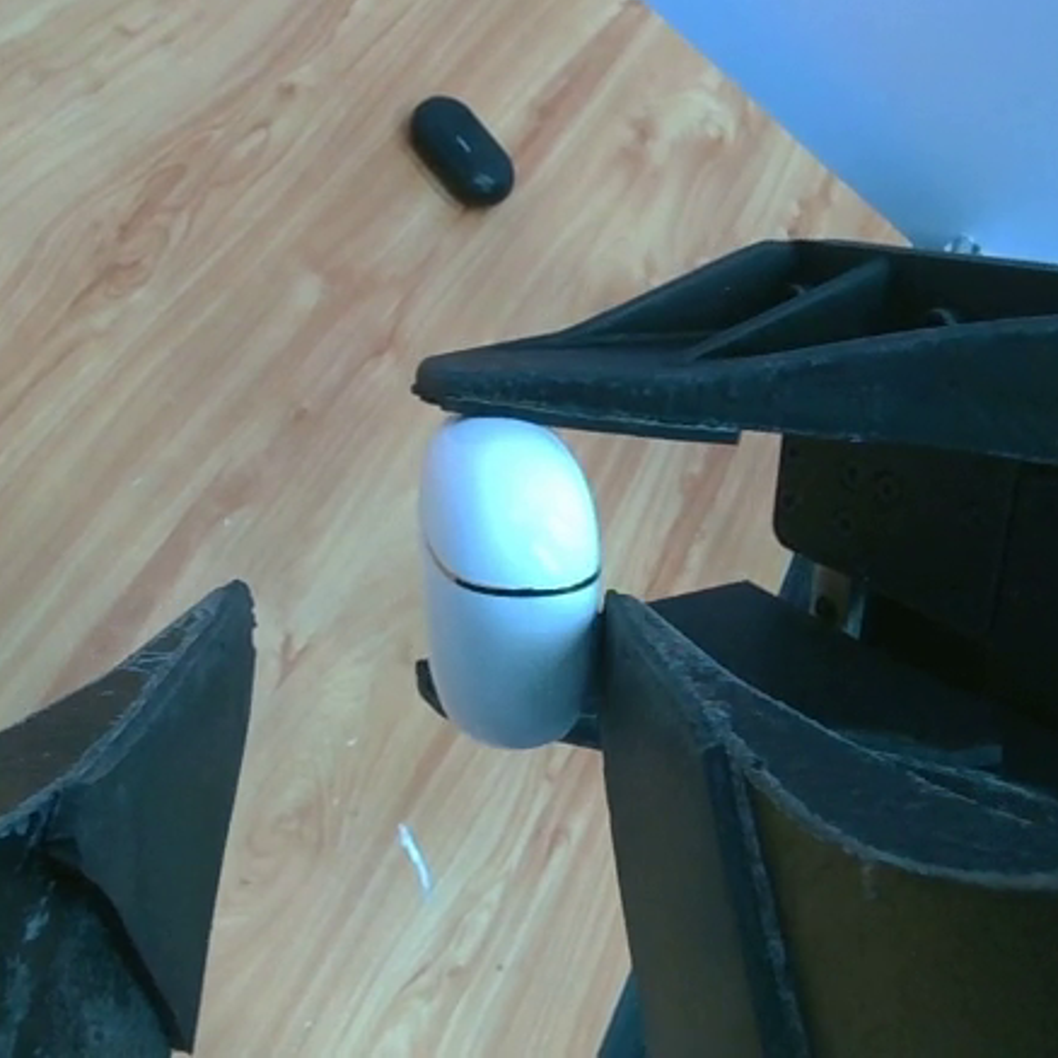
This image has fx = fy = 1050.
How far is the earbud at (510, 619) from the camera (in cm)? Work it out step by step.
Actual size ≈ 4.4 cm
Edges: (510, 421), (510, 747)
Apparent size = 747 - 421 = 326 px
Distance = focal length × actual size / apparent size = 1050 × 4.4 / 326 = 14.2 cm
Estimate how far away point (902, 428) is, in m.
0.13
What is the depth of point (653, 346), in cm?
16.6
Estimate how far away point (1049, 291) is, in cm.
14.9
